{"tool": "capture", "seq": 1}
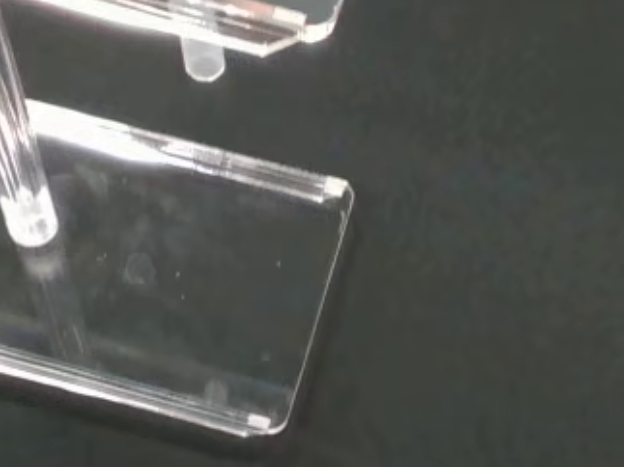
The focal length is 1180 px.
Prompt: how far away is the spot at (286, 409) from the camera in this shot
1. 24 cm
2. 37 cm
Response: 2.

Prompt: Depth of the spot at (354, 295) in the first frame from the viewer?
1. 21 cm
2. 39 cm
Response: 2.

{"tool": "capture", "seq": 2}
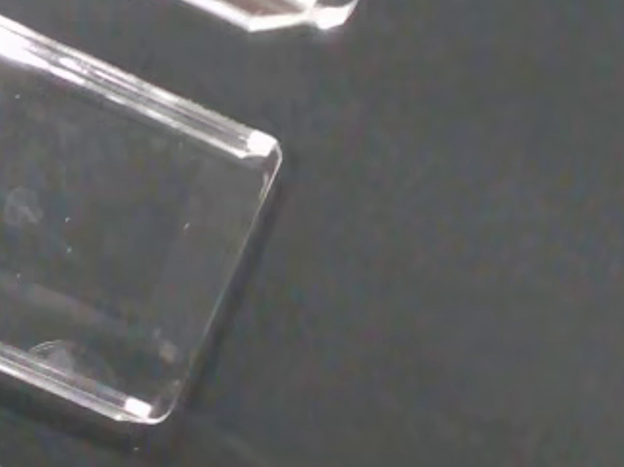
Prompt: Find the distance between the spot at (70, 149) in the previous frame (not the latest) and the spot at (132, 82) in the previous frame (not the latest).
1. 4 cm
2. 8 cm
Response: 1.

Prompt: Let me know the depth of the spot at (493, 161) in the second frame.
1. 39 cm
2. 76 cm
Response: 1.

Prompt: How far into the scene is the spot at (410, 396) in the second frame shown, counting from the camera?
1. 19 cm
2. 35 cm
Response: 2.

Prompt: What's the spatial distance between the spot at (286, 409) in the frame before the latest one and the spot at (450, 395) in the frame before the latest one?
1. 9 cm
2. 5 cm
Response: 2.

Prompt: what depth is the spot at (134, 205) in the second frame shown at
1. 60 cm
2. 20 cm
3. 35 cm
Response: 3.

